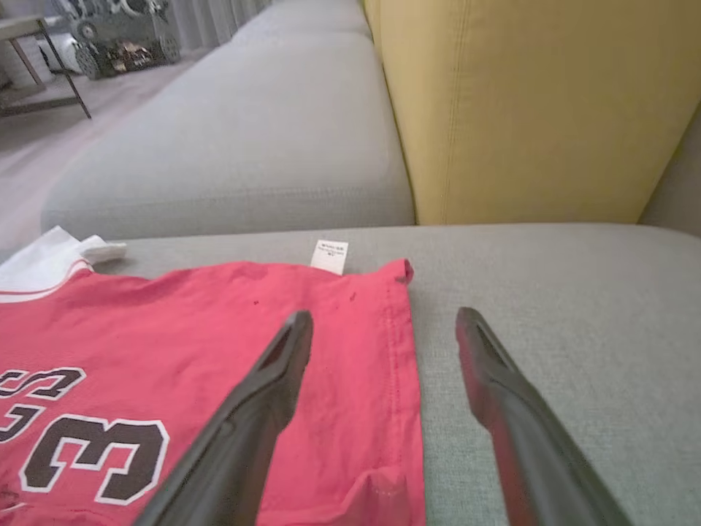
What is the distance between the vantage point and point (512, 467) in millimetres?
63

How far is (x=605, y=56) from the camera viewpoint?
1.104ft

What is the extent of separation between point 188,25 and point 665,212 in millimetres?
3755

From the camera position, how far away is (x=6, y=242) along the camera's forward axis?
113.2 cm

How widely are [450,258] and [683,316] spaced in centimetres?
17.7

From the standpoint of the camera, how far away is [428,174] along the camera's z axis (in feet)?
1.59

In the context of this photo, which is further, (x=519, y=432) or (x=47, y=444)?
(x=47, y=444)

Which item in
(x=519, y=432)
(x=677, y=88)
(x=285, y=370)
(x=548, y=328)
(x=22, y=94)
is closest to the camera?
(x=519, y=432)

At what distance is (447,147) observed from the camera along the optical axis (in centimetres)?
43.0

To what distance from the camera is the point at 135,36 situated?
2.76 m

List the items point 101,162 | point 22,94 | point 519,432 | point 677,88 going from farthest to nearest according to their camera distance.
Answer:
1. point 22,94
2. point 101,162
3. point 677,88
4. point 519,432

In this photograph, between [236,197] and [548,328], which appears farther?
[236,197]

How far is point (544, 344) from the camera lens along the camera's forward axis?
0.738 ft

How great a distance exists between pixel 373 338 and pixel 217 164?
42.2cm

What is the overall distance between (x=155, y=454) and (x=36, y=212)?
1.45m

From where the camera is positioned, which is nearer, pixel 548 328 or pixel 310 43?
pixel 548 328

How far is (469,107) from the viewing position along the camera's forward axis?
387 mm

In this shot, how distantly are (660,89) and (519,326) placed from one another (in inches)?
12.79

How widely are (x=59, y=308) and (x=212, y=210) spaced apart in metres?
0.26

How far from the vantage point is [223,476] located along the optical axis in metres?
0.06

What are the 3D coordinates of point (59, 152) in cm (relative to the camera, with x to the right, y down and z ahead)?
(-125.6, -47.7, 165.7)

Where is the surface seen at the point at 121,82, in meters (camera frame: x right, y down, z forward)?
(-1.515, -1.193, 2.562)

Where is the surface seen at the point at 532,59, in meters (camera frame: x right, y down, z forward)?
(0.175, -0.196, 0.345)
